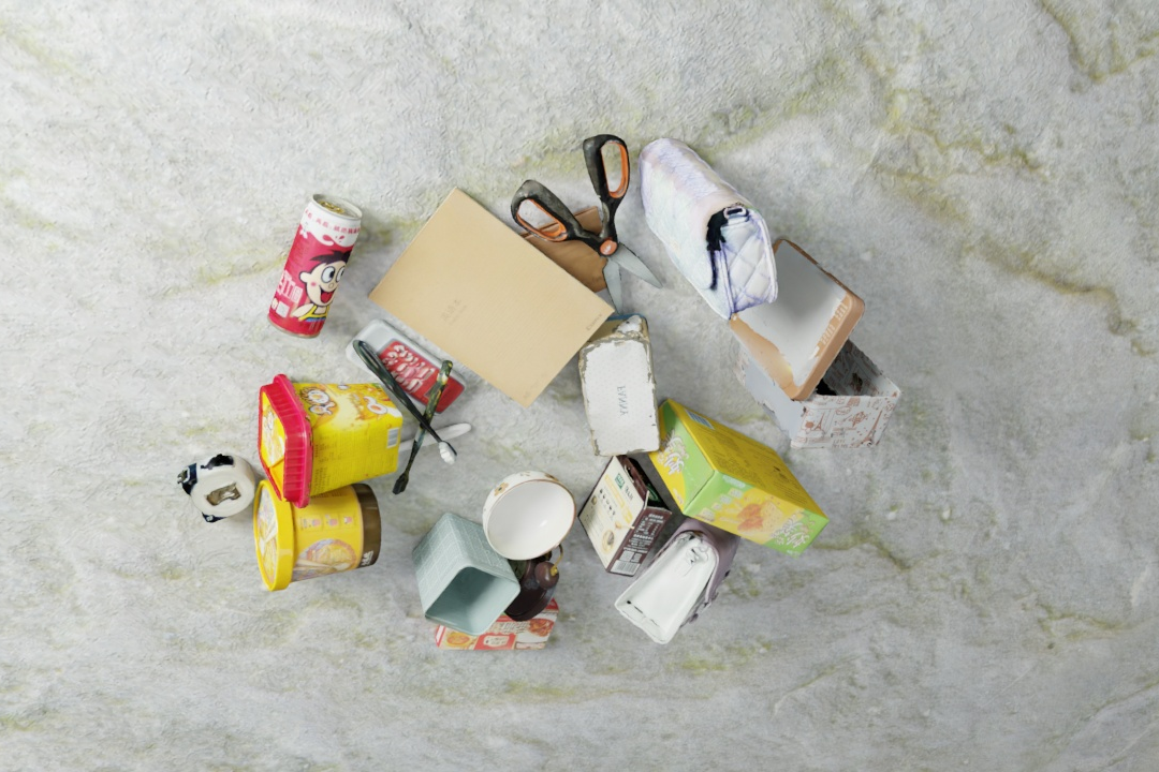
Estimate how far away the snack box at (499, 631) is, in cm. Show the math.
Edge pixels: (434, 641), (558, 612)
Physical size ≈ 16.9 cm
Apparent size = √((558 − 434)² + (641 − 612)²) = 127 px
Focal length ≈ 980 px
Depth = focal length × physical size / apparent size = 980 × 16.9 / 127 = 130.4 cm
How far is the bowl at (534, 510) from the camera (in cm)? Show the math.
Edge pixels: (482, 515), (576, 515)
Physical size ≈ 11.4 cm
Apparent size = 576 − 482 = 94 px
Depth = focal length × physical size / apparent size = 980 × 11.4 / 94 = 118.9 cm
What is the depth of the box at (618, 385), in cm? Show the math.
Edge pixels: (609, 320), (627, 454)
Physical size ≈ 15.8 cm
Apparent size = √((627 − 609)² + (454 − 320)²) = 135 px
Depth = focal length × physical size / apparent size = 980 × 15.8 / 135 = 114.7 cm
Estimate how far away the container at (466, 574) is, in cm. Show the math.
Edge pixels: (419, 541), (501, 614)
Physical size ≈ 13.2 cm
Apparent size = √((501 − 419)² + (614 − 541)²) = 110 px
Depth = focal length × physical size / apparent size = 980 × 13.2 / 110 = 117.6 cm
